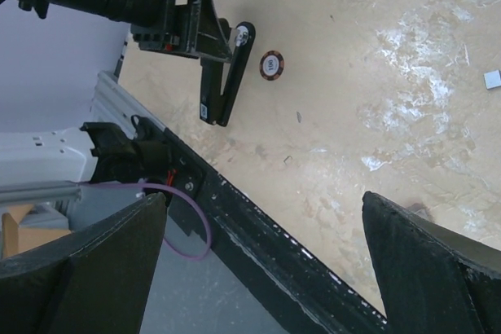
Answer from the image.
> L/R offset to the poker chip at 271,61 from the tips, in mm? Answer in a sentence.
Compared with the fingertips, the poker chip at 271,61 sits off to the side by 12 millimetres right.
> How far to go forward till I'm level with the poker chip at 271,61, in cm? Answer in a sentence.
In the gripper's forward direction, the gap from the tips to the poker chip at 271,61 measures 33.6 centimetres.
